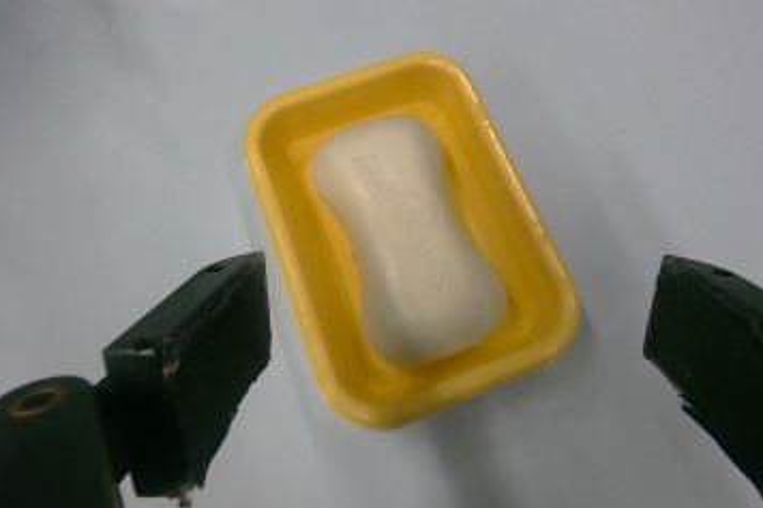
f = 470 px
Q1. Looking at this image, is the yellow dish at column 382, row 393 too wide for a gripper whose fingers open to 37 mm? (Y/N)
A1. Y.

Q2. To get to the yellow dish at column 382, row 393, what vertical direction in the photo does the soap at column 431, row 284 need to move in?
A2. down

